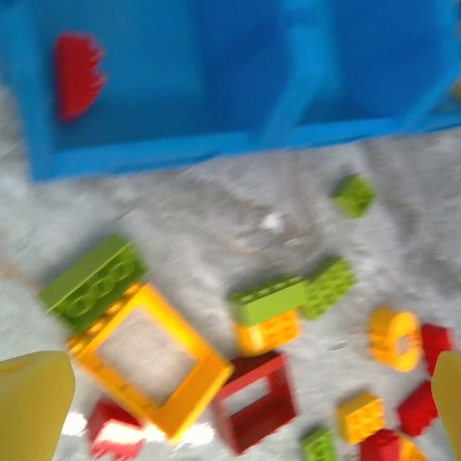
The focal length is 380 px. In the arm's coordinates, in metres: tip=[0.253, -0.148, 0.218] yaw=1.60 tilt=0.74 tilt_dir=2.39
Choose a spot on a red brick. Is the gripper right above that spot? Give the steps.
Red brick: at (77, 72)
Where the gripper would land: (102, 298)
Gap right in the image ~ -0.021 m
Gap up in the image ~ 0.137 m
Image right, in the arm's axes = (cos(yaw), sin(yaw)) = (cos(1.60), sin(1.60)) = (-0.029, 1.000)
Image up, in the arm's axes = (-sin(yaw), cos(yaw)) = (-1.000, -0.029)
Move = gap right * image right + gap up * image up = -0.021 * (-0.029, 1.000) + 0.137 * (-1.000, -0.029) = (-0.136, -0.025) m
Goal = tip + move = (0.253, -0.148) + (-0.136, -0.025) = (0.117, -0.173) m
Distance to move = sqrt((-0.136)**2 + (-0.025)**2) = 0.138 m
Lined up (within 0.02 m)? 0.138 >= 0.02, so no
